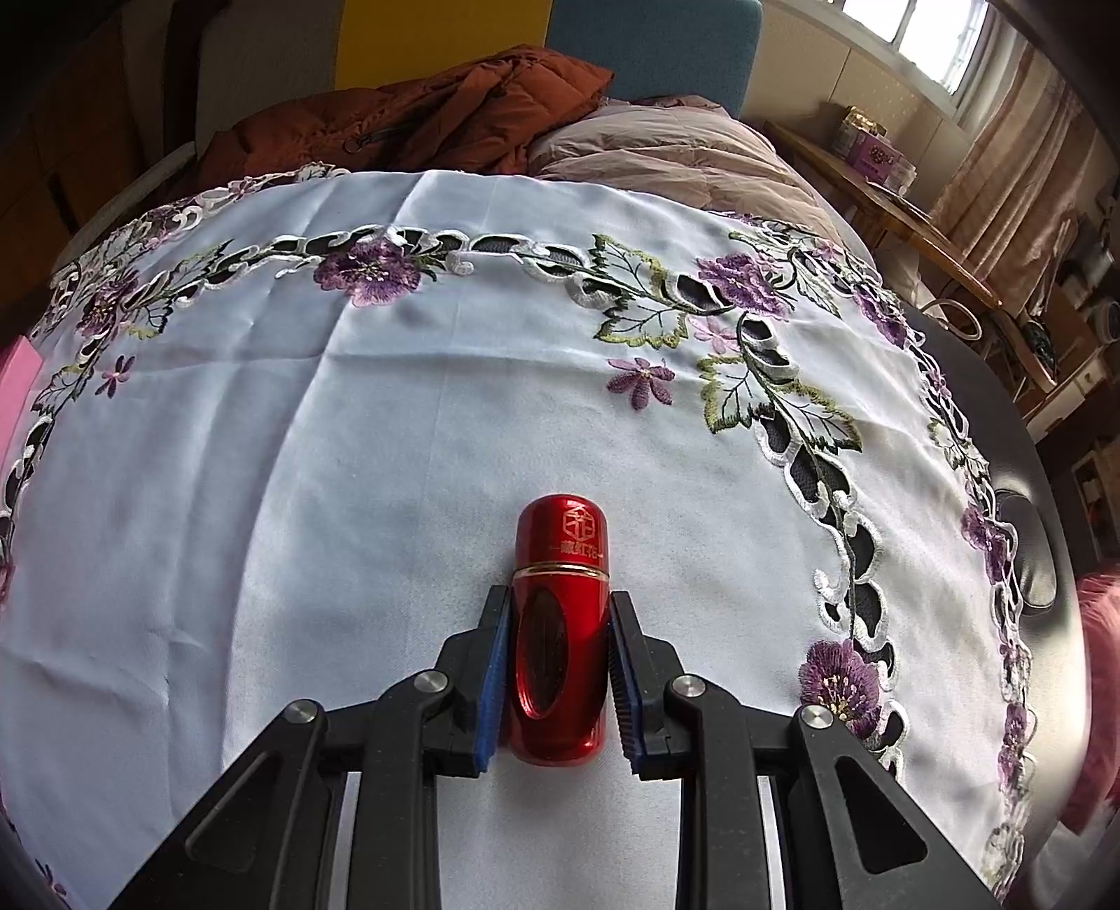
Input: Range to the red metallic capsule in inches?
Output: 3.9
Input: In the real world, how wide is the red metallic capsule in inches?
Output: 0.9
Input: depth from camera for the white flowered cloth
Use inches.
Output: 5.6
